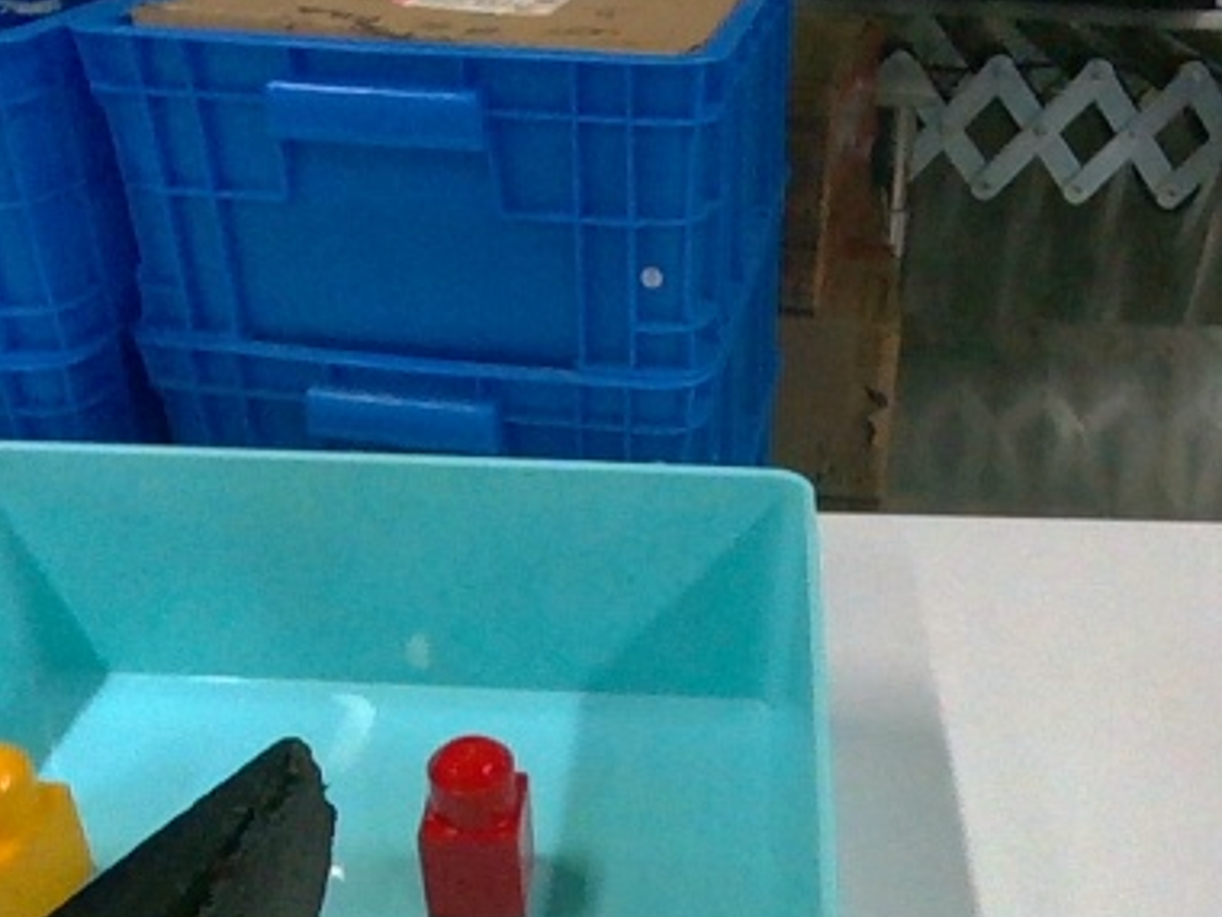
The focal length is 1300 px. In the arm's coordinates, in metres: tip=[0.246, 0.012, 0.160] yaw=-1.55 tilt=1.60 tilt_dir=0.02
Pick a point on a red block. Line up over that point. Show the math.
Red block: at (474, 831)
Going straight down, the gripper lands: below the picture
Gap right in the picture ≈ -0.084 m
Gap up in the picture ≈ 0.216 m
Picture right, in the arm's axes = (cos(yaw), sin(yaw)) = (cos(-1.55), sin(-1.55)) = (0.021, -1.000)
Picture up, in the arm's axes = (-sin(yaw), cos(yaw)) = (1.000, 0.021)
Move = gap right * picture right + gap up * picture up = -0.084 * (0.021, -1.000) + 0.216 * (1.000, 0.021) = (0.214, 0.089) m
Target = tip + move = (0.246, 0.012) + (0.214, 0.089) = (0.460, 0.101) m
Distance to move = sqrt(0.214^2 + 0.089^2) = 0.232 m
Lined up to begin with (within 0.02 m)? 0.232 >= 0.02, so no
